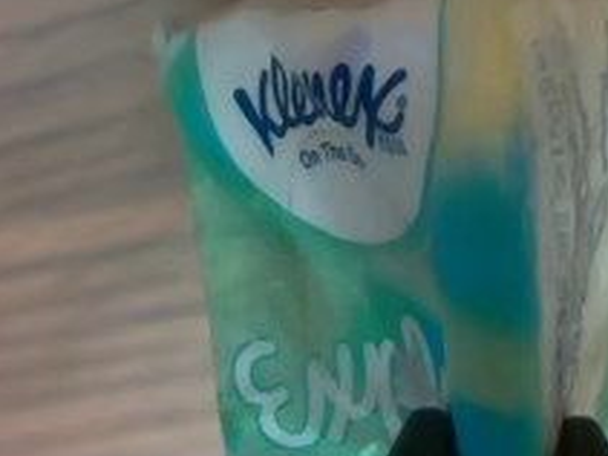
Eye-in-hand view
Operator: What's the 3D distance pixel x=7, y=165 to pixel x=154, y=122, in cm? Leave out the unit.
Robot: 2.3
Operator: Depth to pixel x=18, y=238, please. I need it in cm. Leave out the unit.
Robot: 16.3
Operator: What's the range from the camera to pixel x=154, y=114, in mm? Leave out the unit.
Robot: 151
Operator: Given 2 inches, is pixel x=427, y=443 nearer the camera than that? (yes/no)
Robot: no
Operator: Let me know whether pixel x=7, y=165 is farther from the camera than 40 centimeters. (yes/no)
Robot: no
